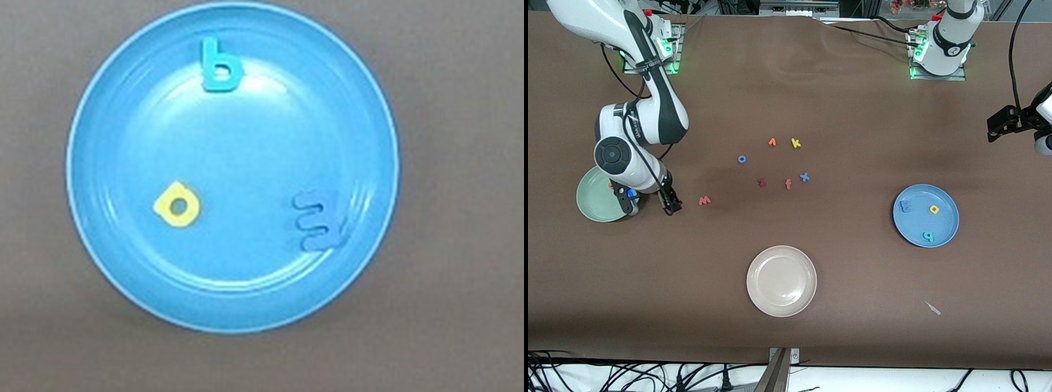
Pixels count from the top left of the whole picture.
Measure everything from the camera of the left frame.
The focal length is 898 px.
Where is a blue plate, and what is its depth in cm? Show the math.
Pixel: (234, 289)
Edges: (65, 168), (400, 168)
Span in pixels = 400 − 65 = 335 px
Physical span ≈ 19.8 cm
Distance = focal length × physical span / span in pixels = 898 × 19.8 / 335 = 53.1 cm
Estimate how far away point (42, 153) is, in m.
0.552
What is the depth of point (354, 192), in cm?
54.4
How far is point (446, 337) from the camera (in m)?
0.573
